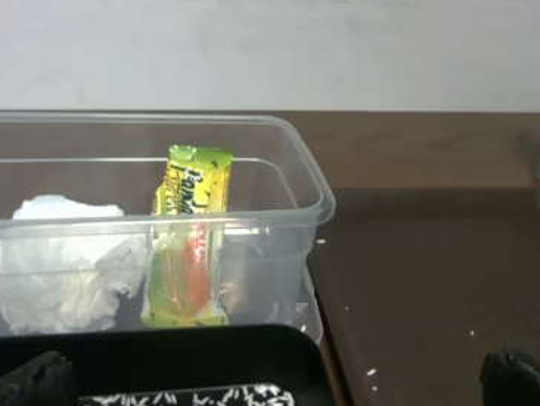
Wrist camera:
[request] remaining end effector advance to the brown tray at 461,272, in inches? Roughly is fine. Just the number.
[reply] 10
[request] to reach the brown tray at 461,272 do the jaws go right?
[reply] Yep.
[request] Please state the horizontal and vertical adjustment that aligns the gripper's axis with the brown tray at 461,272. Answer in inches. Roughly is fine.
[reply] 6 to the right / 6 down
